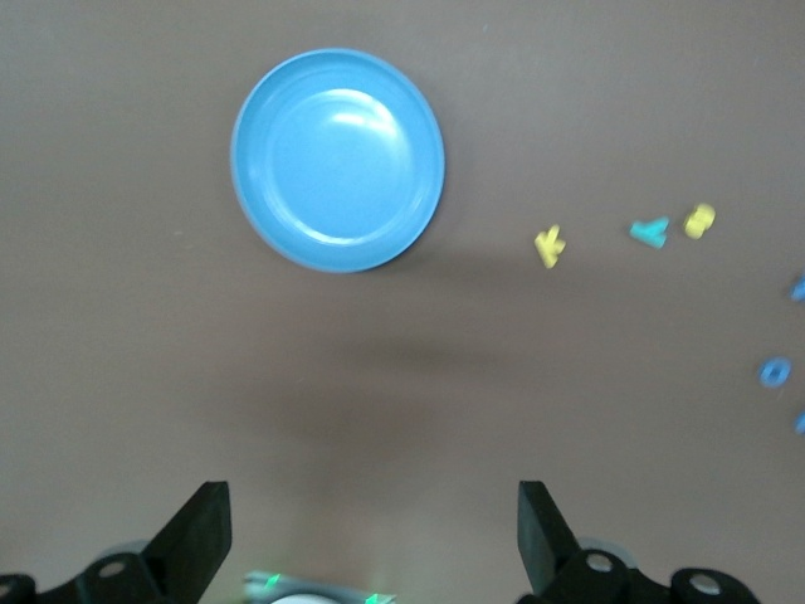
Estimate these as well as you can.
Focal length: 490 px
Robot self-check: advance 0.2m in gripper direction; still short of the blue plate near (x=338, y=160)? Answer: yes
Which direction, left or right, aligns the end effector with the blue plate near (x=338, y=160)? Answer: left
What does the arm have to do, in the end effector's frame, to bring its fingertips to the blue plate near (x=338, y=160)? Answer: 0.054m to the left; 0.175m up; 0.315m forward
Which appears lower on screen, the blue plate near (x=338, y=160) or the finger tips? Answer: the finger tips
